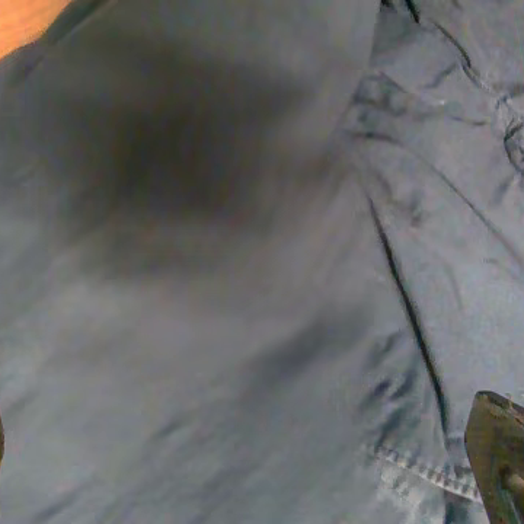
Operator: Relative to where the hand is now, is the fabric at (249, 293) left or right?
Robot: right
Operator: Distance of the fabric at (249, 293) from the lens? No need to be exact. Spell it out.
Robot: eleven inches
